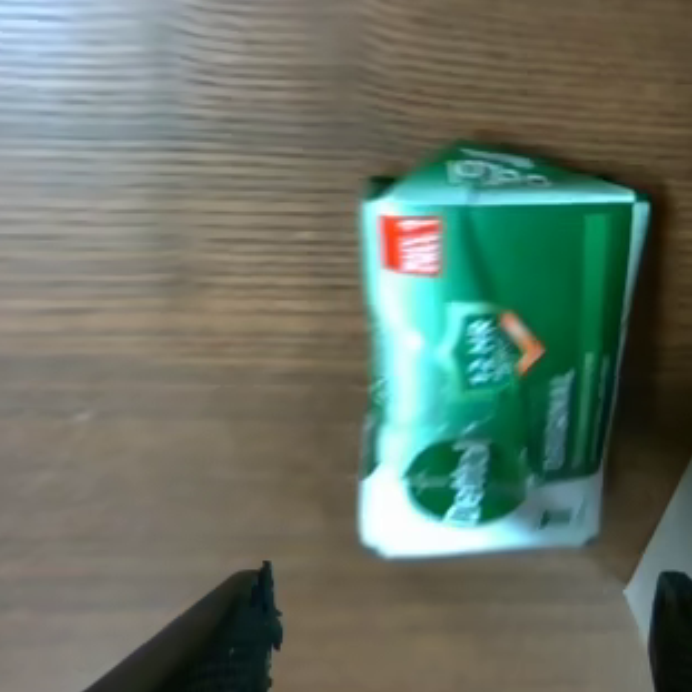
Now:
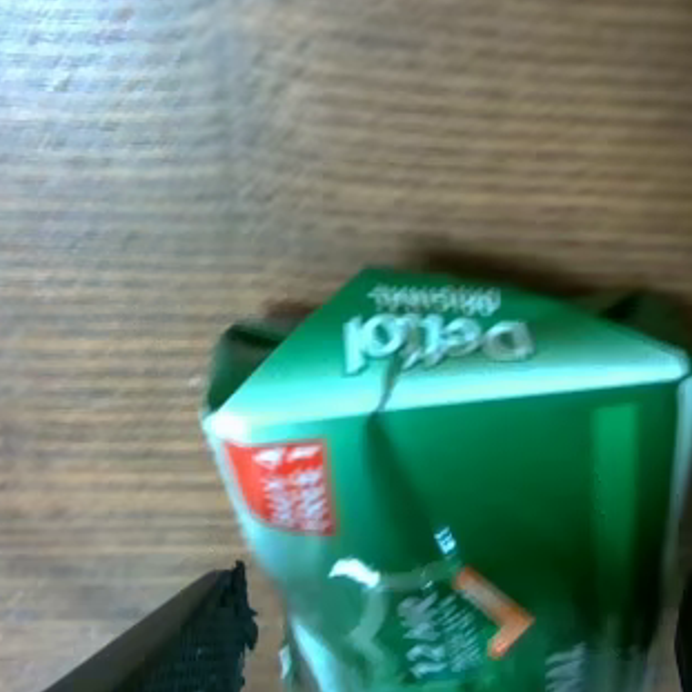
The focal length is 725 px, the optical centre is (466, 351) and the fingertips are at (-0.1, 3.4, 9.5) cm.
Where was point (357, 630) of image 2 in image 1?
[440, 346]
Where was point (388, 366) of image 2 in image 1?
[472, 184]
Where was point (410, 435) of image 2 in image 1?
[483, 221]
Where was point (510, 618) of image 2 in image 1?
[531, 347]
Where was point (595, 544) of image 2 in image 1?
[582, 303]
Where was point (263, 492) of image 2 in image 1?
[400, 247]
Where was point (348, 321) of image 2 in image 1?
[447, 161]
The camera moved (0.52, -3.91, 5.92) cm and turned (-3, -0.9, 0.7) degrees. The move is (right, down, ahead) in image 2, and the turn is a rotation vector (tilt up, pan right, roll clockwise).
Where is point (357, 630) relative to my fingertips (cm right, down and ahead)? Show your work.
Match in image 1: (440, 346)
Lens distortion: small
Corrected for the turn = (440, 346) rotated by (3, 0.9, -0.7) degrees = (451, 308)
Shift in y = 308 - 630 = -322 px
Pixels from centre = 308 - 351 = -43 px
Depth = (focal length × move down - pixels from centre × move ahead) / shift = (725 × (-3.91) - (-43) × 5.92) / (-322) = (-2834.75 - (-254.56)) / (-322) = -2580.19 / (-322) = 8.0 cm
Right of the camera = (x - centre x) × depth / focal length = (357 - 466) × 8.0 / 725 = -1.2 cm
Down from the camera = (y - centre y) × depth / focal length = (630 - 351) × 8.0 / 725 = 3.1 cm
From the fingertips = (right, down, depth) - fingertips = (-1.2, 3.1, 8.0) - (-0.1, 3.4, 9.5) = (-1.1, -0.3, -1.5) cm
Between the fingers? yes
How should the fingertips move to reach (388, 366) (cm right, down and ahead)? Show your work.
Match in image 1: (472, 184)
Lens distortion: small
Corrected for the turn = (472, 184) rotated by (3, 0.9, -0.7) degrees = (481, 143)
Shift in y = 143 - 366 = -223 px
Pixels from centre = 143 - 351 = -208 px
Depth = (focal length × move down - pixels from centre × move ahead) / shift = (725 × (-3.91) - (-208) × 5.92) / (-223) = (-2834.75 - (-1231.36)) / (-223) = -1603.39 / (-223) = 7.2 cm
Right of the camera = (x - centre x) × depth / focal length = (388 - 466) × 7.2 / 725 = -0.8 cm
Down from the camera = (y - centre y) × depth / focal length = (366 - 351) × 7.2 / 725 = 0.1 cm
From the fingertips = (right, down, depth) - fingertips = (-0.8, 0.1, 7.2) - (-0.1, 3.4, 9.5) = (-0.7, -3.3, -2.3) cm
Between the fingers? no
